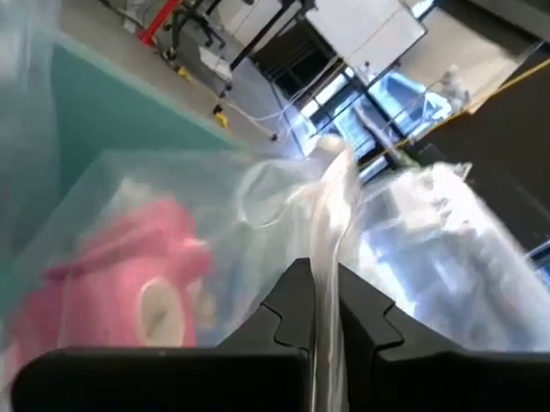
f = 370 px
i need the depth for pixel (492,254)
Reply in plain English.
Answer: Estimated at 0.18 m.
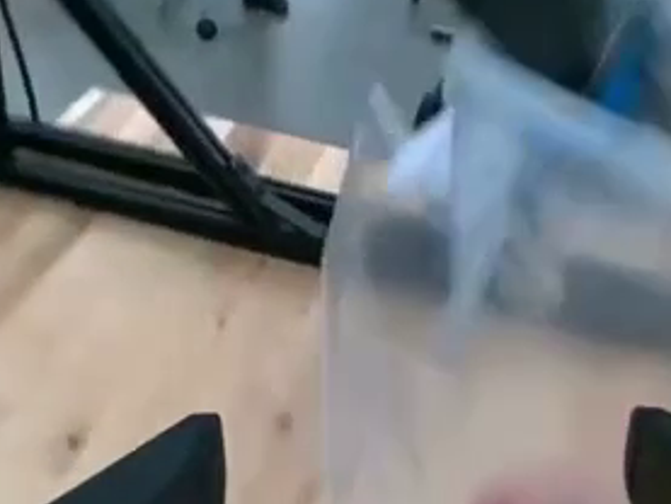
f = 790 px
i need the depth for pixel (105,388)
Reply in plain English.
Answer: Estimated at 0.45 m.
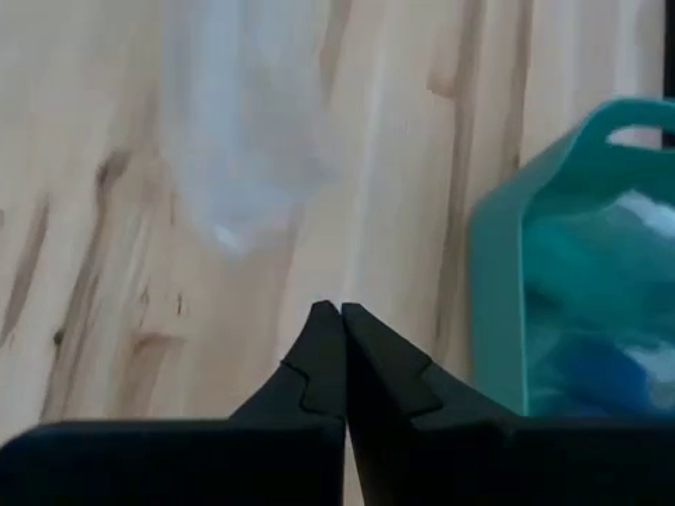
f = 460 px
i need the depth for pixel (206,110)
Reply in plain English.
Answer: Estimated at 0.31 m.
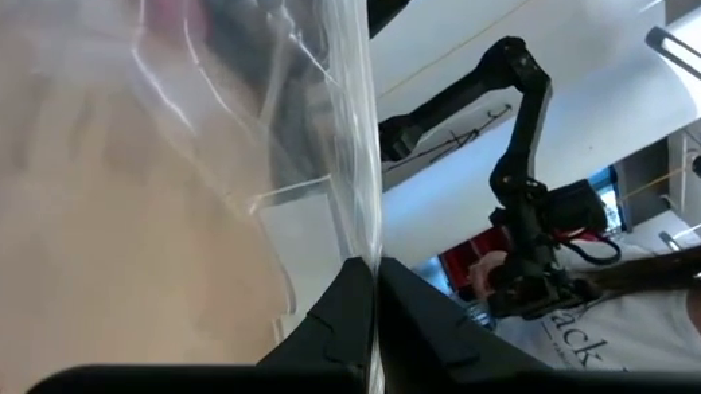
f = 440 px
i need the depth for pixel (456,192)
Reply in plain English.
Answer: Estimated at 2.55 m.
